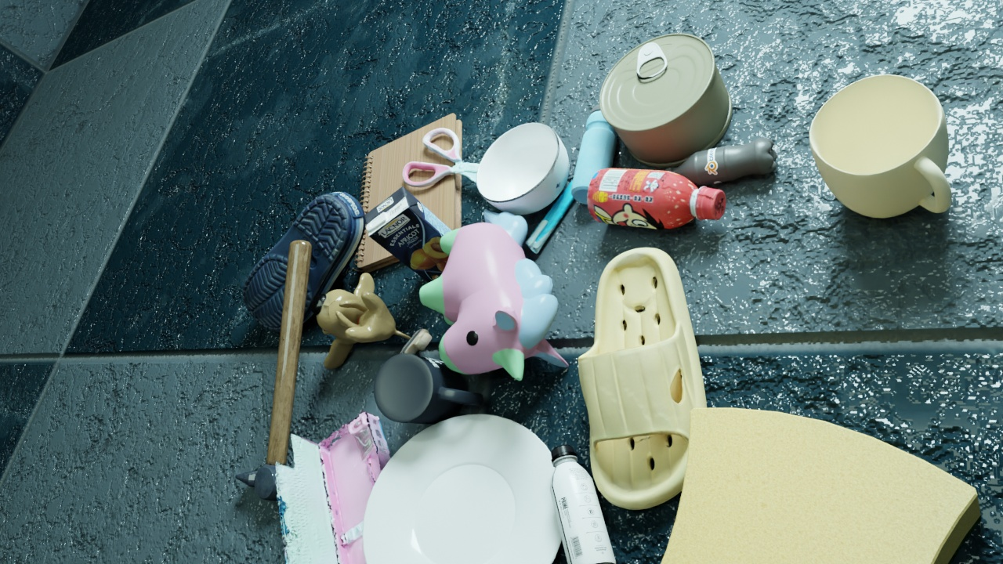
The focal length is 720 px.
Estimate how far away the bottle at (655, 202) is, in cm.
74.2
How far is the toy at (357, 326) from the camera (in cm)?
88.9
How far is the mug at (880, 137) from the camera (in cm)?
60.4
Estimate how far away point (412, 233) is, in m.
0.84
